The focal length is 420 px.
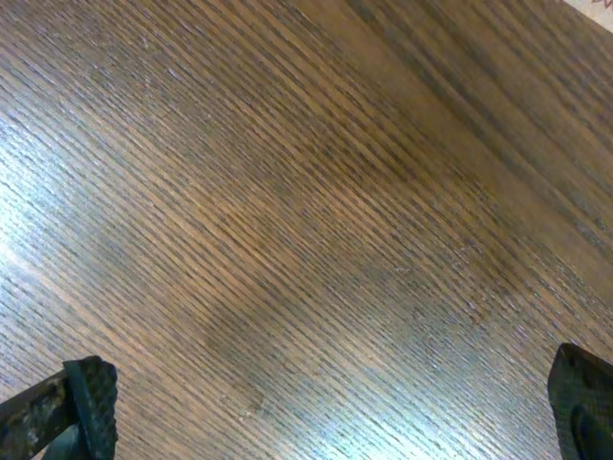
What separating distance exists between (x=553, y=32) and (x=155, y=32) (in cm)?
9.7

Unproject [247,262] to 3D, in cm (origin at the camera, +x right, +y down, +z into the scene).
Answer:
(-1.6, 0.9, 11.3)

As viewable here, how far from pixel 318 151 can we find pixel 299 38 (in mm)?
27

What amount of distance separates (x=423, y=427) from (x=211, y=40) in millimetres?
121

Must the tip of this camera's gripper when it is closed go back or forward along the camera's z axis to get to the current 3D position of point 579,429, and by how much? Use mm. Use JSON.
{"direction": "back", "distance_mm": 20}

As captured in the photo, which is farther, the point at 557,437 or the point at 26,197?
the point at 26,197

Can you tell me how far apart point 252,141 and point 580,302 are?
98 millimetres

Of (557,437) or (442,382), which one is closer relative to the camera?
(557,437)

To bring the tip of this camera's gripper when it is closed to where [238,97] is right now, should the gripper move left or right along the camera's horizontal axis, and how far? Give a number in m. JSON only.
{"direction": "left", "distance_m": 0.019}

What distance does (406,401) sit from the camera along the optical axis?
0.118 metres

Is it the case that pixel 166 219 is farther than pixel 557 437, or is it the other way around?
pixel 166 219

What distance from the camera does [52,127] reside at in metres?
0.109

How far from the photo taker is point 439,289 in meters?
0.111

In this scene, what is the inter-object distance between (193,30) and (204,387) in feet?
0.319

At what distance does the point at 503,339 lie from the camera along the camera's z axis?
113 mm

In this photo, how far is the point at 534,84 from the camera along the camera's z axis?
0.099 metres

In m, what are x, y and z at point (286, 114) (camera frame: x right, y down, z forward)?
(-0.005, -0.029, 0.105)

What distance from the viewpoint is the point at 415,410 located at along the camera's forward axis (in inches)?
4.68

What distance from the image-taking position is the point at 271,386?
120 mm

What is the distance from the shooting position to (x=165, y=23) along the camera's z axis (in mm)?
102

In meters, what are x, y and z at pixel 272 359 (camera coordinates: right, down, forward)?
(-0.010, 0.037, 0.119)

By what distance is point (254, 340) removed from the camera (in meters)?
0.118

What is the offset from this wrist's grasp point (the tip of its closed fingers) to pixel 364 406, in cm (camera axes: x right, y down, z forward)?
(1.5, 1.8, 2.5)

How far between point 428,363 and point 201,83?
0.317 ft

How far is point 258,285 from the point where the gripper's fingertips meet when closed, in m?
0.031
